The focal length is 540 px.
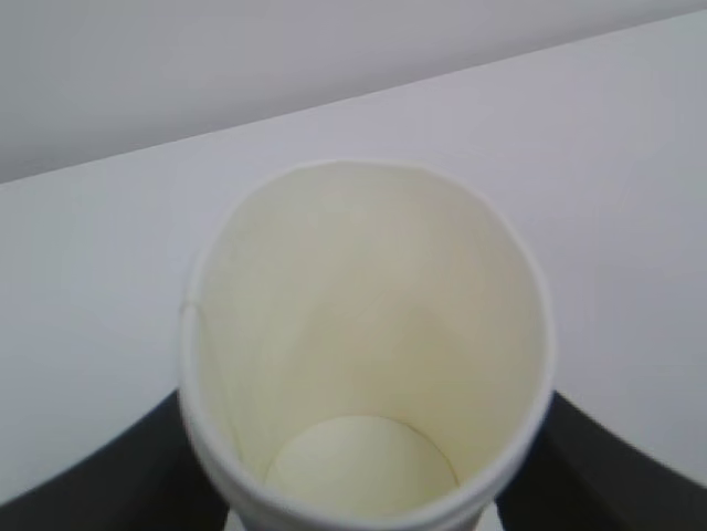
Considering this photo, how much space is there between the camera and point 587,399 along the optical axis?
0.526ft

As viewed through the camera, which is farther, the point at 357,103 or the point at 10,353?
the point at 357,103

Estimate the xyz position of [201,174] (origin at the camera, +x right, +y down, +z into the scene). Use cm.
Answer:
(-7.9, -3.8, 28.3)

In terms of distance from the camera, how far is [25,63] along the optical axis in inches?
11.26

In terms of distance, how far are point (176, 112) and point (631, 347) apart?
0.915 feet

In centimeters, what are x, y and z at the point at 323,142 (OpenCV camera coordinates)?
(-1.7, -5.9, 30.3)

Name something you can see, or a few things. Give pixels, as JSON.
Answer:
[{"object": "cup", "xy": [365, 354]}]

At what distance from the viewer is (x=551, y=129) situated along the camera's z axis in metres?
0.298

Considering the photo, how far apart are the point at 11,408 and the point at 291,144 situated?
185 millimetres

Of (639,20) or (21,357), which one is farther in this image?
(639,20)

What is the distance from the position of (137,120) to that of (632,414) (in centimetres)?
29.7

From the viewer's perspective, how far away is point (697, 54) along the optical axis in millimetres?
372

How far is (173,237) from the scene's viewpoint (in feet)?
0.785

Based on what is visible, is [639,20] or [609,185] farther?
[639,20]

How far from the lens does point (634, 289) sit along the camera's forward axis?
195mm

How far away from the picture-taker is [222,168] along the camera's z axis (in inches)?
11.28

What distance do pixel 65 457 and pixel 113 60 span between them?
226 millimetres

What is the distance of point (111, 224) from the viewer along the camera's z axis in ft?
0.822
